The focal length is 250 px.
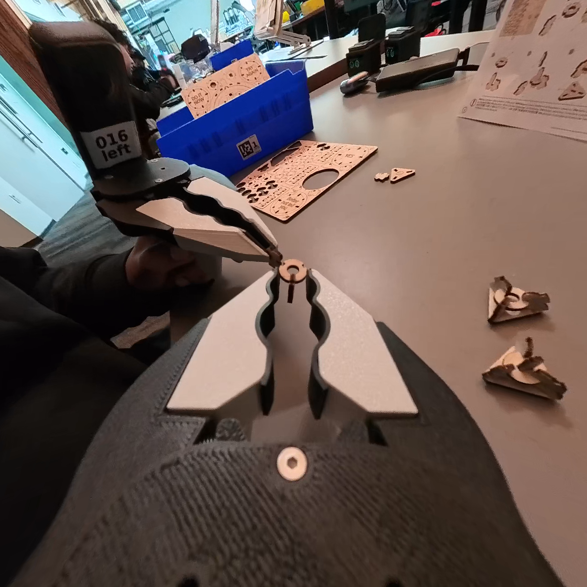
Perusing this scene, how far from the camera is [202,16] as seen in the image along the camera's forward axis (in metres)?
4.399

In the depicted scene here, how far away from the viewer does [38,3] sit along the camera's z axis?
385.1cm

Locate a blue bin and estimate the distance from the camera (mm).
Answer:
(235,127), 422 mm

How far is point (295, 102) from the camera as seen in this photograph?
1.424ft

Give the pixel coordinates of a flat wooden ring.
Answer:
[293, 270]

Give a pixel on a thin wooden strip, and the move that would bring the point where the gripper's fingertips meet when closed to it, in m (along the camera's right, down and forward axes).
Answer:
(289,292), offset (-0.002, 0.014, -0.009)

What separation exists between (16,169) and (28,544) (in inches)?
199.09

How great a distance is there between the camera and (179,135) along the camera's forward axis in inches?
15.55

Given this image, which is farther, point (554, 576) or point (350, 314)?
point (350, 314)

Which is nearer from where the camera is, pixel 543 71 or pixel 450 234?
pixel 450 234

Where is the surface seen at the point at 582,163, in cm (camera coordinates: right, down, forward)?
(25.5, -11.5, 21.7)

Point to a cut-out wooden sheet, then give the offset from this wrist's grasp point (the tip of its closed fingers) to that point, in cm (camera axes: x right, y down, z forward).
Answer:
(304, 178), offset (1.7, -15.7, 21.4)

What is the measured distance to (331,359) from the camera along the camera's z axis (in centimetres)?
7.8

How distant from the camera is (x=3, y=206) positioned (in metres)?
2.889

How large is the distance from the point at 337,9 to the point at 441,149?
3676mm

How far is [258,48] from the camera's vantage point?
4813 mm

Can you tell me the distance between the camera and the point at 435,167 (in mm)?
284

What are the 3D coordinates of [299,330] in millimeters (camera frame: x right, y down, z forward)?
(5, 31, 206)

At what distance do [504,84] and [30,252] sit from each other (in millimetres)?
581

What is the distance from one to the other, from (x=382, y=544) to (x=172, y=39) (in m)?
6.847
